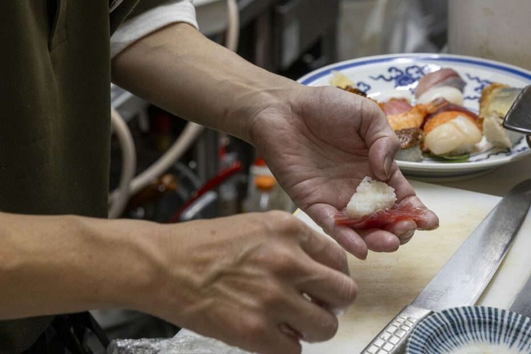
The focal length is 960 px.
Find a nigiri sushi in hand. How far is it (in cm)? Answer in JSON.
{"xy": [376, 207], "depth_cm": 75.2}
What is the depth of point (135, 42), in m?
0.848
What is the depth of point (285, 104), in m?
0.809
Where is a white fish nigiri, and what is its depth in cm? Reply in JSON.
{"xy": [453, 137], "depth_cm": 86.7}
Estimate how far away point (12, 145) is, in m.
0.723
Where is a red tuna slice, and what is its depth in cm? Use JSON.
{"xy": [382, 216], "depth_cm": 74.1}
